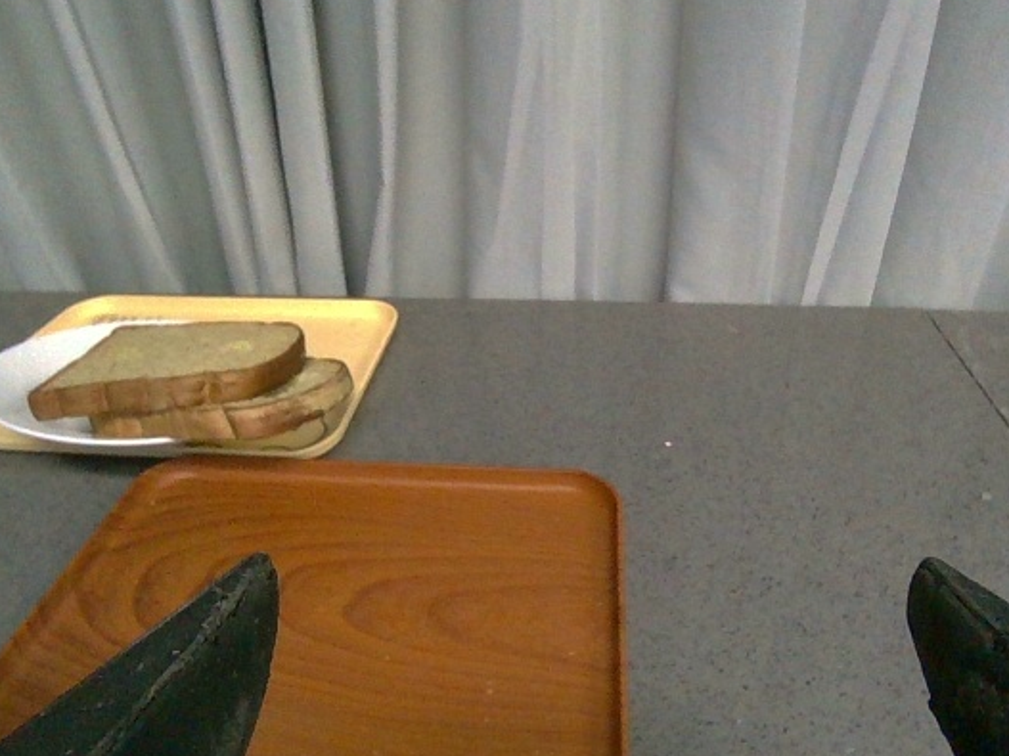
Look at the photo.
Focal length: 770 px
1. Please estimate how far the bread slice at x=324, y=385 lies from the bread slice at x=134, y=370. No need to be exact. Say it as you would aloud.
twelve centimetres
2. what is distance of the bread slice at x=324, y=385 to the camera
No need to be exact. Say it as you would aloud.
forty-nine centimetres
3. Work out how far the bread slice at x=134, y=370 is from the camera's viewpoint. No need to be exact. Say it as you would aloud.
forty-eight centimetres
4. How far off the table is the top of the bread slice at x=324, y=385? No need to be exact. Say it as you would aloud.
six centimetres
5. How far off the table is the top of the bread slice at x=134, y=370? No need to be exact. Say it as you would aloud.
seven centimetres
